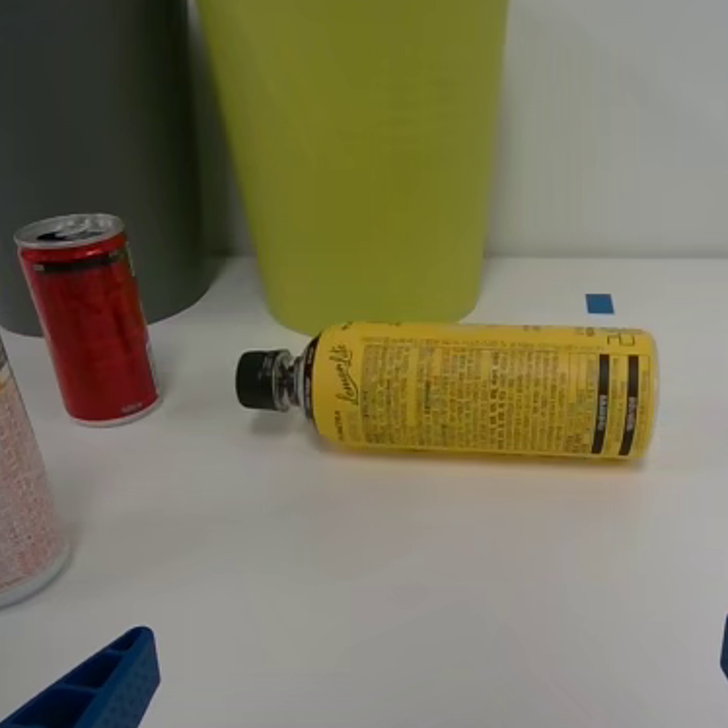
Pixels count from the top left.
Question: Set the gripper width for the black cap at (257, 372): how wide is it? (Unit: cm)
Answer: 2.0 cm

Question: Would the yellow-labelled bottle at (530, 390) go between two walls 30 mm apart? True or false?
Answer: false

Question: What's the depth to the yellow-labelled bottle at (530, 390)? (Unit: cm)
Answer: 35.4 cm

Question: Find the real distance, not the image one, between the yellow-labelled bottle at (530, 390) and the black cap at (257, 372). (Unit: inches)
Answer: 5.4 in

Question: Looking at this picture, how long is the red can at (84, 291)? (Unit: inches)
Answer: 4.4 in

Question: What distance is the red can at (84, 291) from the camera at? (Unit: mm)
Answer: 383 mm

